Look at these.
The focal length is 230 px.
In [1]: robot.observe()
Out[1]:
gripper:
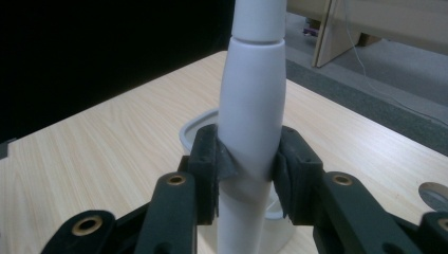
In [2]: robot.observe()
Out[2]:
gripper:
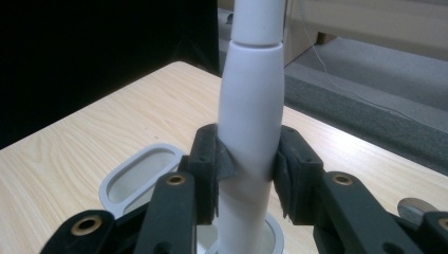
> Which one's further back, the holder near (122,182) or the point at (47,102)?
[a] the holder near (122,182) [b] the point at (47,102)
b
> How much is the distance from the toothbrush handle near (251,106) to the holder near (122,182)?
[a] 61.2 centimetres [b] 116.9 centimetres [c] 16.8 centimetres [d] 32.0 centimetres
c
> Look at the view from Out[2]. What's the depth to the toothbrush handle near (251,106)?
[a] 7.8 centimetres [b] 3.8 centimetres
a
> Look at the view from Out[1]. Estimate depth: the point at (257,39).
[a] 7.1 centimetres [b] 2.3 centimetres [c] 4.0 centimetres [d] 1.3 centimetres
a
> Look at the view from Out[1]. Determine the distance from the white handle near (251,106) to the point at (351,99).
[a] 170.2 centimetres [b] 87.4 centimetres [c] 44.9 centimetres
a
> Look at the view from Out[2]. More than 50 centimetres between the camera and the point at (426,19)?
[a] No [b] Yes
b
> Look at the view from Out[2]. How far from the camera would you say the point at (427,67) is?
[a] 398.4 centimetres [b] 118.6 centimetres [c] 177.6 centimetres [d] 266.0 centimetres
c
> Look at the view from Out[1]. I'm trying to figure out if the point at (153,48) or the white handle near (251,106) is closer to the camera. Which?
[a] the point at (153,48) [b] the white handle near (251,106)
b
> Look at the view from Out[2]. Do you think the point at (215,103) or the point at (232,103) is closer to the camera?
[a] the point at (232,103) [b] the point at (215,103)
a
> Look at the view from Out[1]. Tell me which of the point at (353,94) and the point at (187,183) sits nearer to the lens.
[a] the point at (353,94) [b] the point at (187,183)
b
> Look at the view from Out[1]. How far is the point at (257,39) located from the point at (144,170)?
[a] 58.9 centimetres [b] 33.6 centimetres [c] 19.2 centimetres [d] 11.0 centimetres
b
